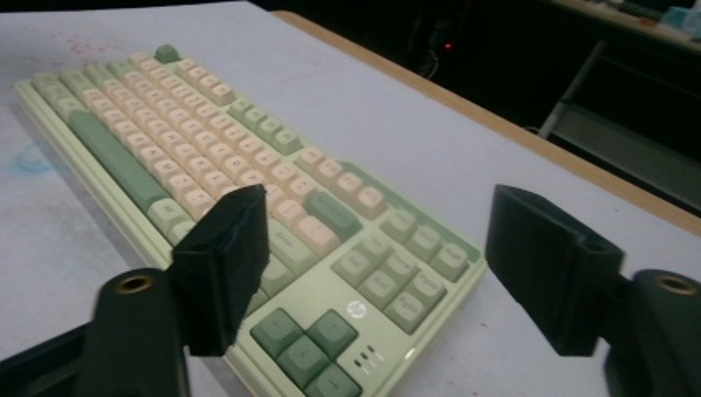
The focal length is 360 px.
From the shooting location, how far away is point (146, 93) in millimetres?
296

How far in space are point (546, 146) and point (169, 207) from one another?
458 mm

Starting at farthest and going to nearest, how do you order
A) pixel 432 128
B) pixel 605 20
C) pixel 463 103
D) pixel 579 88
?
pixel 579 88 > pixel 605 20 > pixel 463 103 > pixel 432 128

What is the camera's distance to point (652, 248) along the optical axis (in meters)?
0.324

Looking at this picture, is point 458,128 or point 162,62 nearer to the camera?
point 162,62

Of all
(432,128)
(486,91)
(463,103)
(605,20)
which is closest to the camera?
(432,128)

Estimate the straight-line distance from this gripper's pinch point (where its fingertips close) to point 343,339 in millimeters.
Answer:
85

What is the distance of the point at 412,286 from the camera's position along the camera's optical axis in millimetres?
197

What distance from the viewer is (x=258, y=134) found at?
283mm

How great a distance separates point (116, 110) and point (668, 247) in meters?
0.493

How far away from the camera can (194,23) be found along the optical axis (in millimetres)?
511

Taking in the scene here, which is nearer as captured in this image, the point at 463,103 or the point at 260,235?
the point at 260,235

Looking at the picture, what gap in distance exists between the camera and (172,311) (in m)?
0.060

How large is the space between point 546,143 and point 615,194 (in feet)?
0.354

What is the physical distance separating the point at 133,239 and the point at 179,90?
0.149 metres

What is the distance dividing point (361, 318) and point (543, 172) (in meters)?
0.299

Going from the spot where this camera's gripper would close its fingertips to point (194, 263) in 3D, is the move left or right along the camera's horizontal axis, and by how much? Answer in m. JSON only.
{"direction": "left", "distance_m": 0.038}

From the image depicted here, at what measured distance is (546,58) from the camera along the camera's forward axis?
4.981ft

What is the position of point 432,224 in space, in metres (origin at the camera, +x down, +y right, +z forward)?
(0.017, 0.057, 0.246)

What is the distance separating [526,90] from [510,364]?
1678 mm

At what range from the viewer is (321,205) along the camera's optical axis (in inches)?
9.06

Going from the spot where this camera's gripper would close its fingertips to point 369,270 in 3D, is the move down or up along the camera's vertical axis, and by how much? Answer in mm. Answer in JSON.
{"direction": "down", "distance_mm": 32}

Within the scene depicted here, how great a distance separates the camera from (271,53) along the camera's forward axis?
19.20 inches

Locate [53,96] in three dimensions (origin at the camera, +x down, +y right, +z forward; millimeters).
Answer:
(-79, -227, 274)

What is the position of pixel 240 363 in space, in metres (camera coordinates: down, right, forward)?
(0.075, -0.050, 0.165)

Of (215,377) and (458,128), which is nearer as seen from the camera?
(215,377)

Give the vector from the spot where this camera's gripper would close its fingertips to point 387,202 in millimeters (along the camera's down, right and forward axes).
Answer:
(-6, 18, 138)
